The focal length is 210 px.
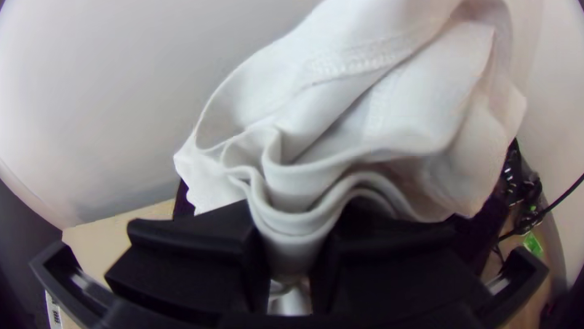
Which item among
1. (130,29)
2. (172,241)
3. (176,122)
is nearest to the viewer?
(172,241)

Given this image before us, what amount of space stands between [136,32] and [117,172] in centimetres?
43.2

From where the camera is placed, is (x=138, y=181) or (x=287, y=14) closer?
(x=287, y=14)

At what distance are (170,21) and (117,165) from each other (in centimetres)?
43.7

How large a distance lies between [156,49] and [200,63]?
0.286ft

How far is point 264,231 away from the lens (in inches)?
2.43

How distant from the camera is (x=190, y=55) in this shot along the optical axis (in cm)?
29.1

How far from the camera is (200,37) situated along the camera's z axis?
0.891 ft

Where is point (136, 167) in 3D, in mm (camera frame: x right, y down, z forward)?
(-426, 21, 467)

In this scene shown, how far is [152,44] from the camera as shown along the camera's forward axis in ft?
0.827

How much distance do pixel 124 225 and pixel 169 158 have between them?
22.2 cm

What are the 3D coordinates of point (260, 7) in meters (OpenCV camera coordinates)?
(-0.050, -0.237, 0.254)

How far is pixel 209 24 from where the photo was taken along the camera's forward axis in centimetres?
25.7

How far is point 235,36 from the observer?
285mm

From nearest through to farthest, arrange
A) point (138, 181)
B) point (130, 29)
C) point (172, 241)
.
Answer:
point (172, 241)
point (130, 29)
point (138, 181)

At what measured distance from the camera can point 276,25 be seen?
0.284 m

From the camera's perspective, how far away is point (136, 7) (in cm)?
19.0

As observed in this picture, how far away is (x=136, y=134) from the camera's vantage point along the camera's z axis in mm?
387

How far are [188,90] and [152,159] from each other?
237 mm

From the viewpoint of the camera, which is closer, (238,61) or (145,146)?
(238,61)

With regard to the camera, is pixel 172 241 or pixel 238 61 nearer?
pixel 172 241

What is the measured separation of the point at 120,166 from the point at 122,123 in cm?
17.5

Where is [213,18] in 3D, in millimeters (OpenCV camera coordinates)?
(-123, -220, 250)
